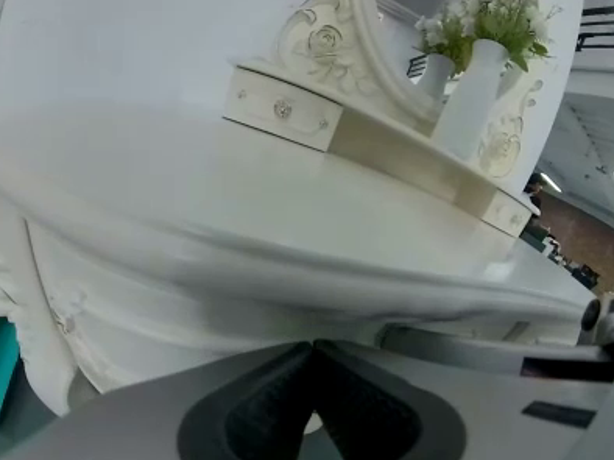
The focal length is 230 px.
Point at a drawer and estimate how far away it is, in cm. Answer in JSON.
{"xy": [275, 106], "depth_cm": 30.9}
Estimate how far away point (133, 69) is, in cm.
35.2
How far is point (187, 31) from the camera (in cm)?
33.9
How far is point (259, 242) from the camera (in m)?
0.075
